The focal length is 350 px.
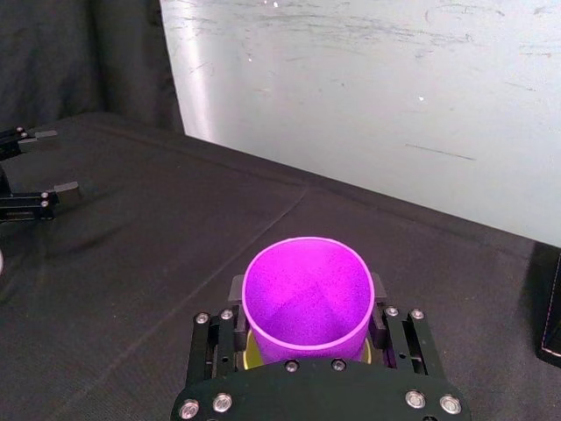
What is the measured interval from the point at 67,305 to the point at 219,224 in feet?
0.543

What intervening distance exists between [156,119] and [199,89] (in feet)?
0.538

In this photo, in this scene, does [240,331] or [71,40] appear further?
[71,40]

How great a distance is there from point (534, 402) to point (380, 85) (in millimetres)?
540

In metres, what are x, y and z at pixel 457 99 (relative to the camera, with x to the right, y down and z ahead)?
(0.283, -0.191, 0.561)

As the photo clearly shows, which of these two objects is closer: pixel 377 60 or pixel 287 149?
pixel 377 60

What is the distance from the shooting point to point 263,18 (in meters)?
0.711

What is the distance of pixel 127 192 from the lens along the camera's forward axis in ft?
1.523

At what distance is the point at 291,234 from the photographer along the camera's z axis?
375 mm

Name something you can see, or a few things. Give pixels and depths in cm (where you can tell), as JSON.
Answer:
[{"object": "yellow-green cup", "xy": [252, 354]}, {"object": "purple cup", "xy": [306, 299], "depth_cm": 20.0}]

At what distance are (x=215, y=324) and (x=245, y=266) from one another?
0.599 ft

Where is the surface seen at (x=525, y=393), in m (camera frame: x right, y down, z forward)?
(0.162, 0.119, 0.229)

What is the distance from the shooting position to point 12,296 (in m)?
0.318

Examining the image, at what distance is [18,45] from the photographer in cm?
62.0

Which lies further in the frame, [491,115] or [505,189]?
[505,189]

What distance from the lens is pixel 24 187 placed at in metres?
0.487

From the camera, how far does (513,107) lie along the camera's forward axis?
20.39 inches

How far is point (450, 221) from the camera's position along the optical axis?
14.99 inches
